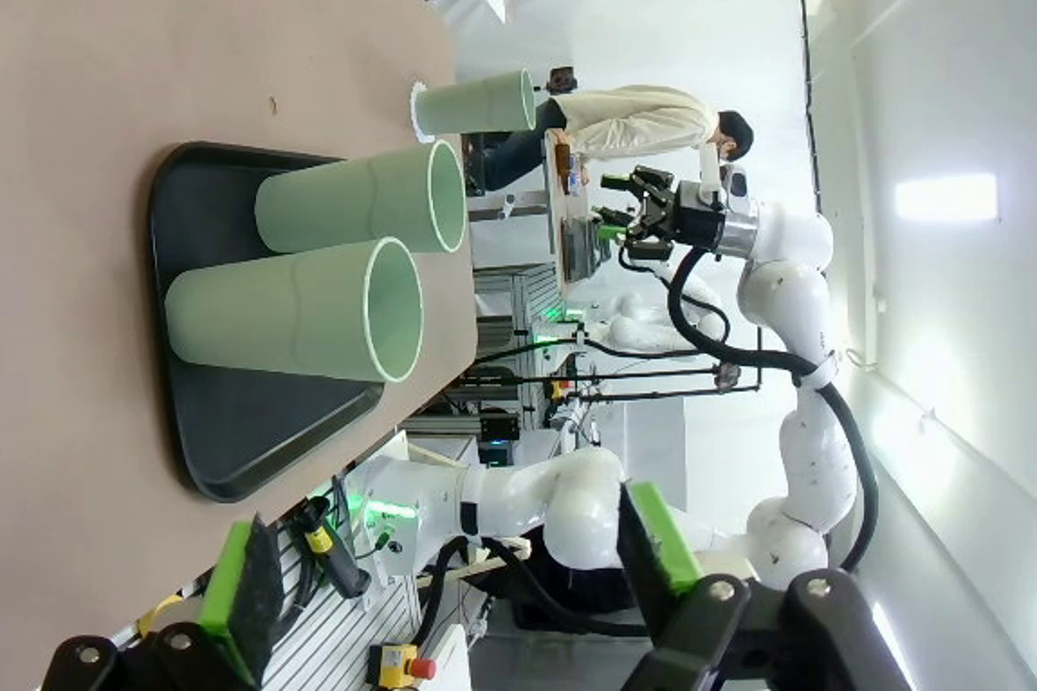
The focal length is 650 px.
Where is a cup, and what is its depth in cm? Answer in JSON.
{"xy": [338, 313], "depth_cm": 35.3}
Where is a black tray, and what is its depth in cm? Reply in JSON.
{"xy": [246, 424], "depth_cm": 50.6}
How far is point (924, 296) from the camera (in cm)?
274.4
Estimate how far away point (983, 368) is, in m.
2.216
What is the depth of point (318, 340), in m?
0.361
